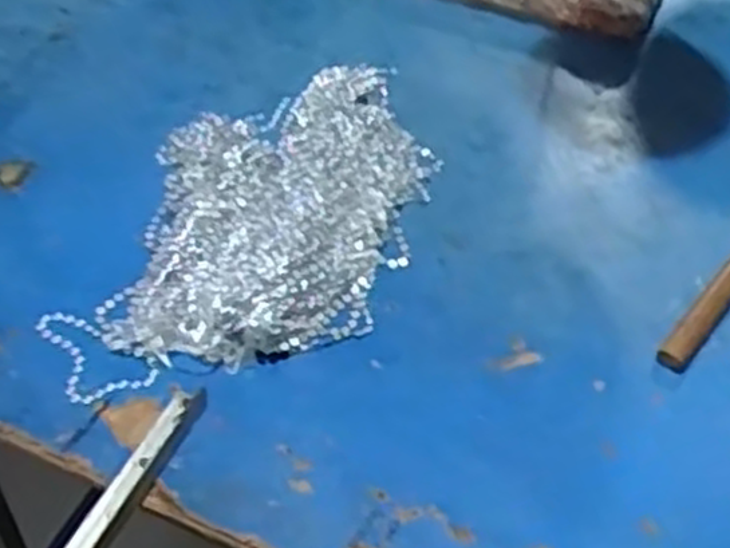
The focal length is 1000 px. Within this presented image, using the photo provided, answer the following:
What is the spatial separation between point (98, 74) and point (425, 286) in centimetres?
46.7

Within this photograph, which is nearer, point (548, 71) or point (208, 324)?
point (208, 324)

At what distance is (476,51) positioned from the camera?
1123 mm

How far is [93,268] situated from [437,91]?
0.419 metres

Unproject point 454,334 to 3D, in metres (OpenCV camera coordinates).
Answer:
(0.076, 0.051, 0.847)

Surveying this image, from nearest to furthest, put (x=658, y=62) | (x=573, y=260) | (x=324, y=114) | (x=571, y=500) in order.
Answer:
(x=571, y=500), (x=573, y=260), (x=324, y=114), (x=658, y=62)

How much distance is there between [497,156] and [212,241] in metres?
0.310

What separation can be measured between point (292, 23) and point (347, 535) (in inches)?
26.23

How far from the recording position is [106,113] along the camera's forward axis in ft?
3.519

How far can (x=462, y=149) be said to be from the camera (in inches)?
40.18

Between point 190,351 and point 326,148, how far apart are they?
10.48 inches

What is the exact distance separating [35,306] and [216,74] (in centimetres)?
37.4

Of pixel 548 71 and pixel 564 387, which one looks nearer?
pixel 564 387

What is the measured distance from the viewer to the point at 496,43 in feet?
3.719

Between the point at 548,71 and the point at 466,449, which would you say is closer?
the point at 466,449

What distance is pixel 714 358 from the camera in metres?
0.846

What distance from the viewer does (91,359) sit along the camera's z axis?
0.828 m

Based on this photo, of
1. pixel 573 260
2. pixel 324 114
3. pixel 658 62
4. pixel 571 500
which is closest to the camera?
pixel 571 500

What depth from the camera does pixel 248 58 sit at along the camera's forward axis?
1.132 metres

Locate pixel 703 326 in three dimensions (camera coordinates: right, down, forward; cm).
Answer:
(28.8, 4.5, 86.0)

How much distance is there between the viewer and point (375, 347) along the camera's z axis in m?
0.839

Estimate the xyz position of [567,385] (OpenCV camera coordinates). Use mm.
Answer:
(166, 92, 821)

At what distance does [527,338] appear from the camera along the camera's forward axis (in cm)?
84.8
